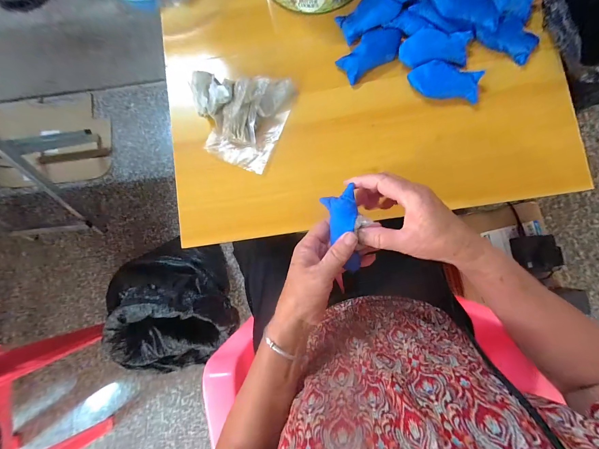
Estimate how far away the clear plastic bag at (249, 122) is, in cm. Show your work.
Opposite edges: (190, 89), (296, 89)
True size ≈ 15.6 cm
Size in pixels = 296 − 190 = 106 px
Focal length ≈ 270 px
Depth = focal length × true size ÷ size in pixels = 270 × 15.6 ÷ 106 = 39.7 cm
